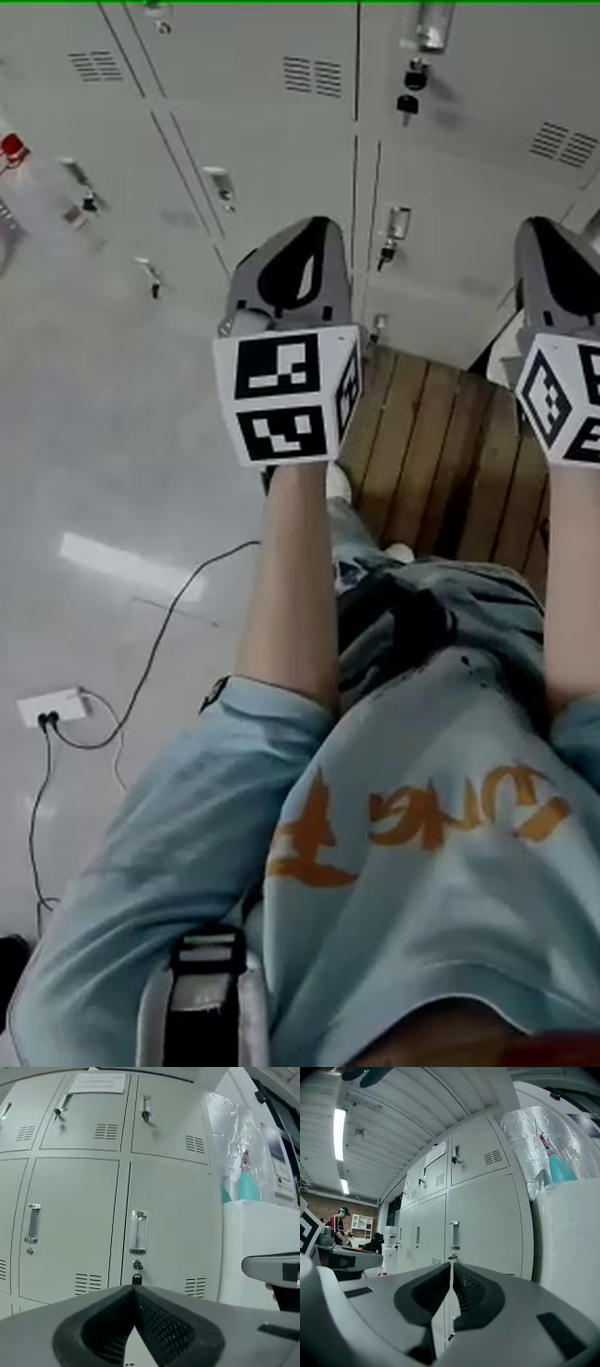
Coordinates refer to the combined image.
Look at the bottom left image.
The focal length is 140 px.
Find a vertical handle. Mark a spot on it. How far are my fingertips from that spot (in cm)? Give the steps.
Where the fingertips would meet: pixel (144, 1282), depth ≈ 11.0 cm
Vertical handle: pixel (139, 1230), depth ≈ 34.9 cm
Forward = object depth - fingertip depth = 34.9 - 11.0 = 23.9 cm
Right of the fingertips ≈ 0.5 cm
Down from the fingertips ≈ -2.4 cm
Distance = √(forward² + right² + down²) = √(23.9² + 0.5² + (-2.4)²) = 24.0 cm
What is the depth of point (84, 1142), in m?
0.372
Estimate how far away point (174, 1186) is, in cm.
37.5
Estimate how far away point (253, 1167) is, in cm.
51.5
